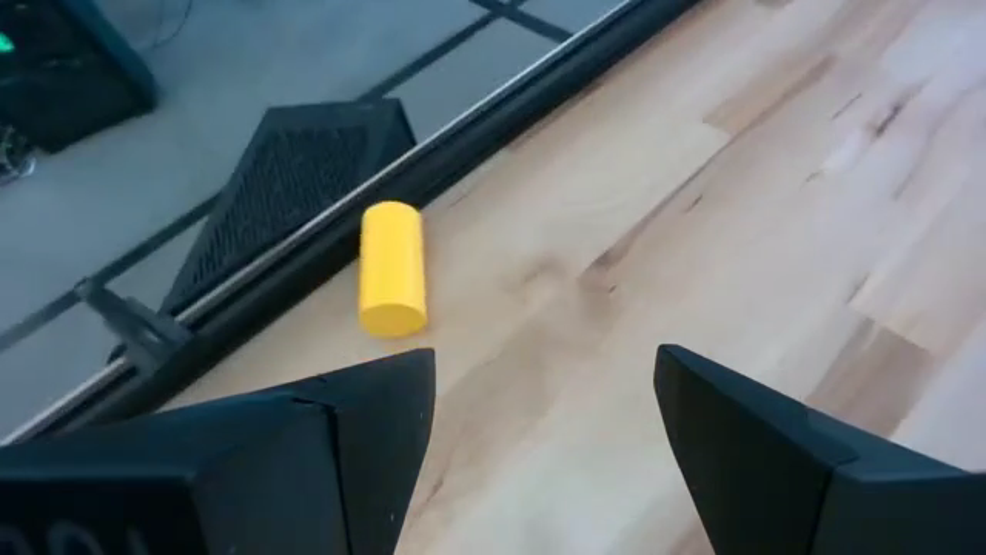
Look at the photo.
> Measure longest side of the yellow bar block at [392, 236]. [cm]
7.0 centimeters
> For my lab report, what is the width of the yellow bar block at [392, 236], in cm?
3.0 centimeters
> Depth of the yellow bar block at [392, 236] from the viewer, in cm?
24.6 centimeters
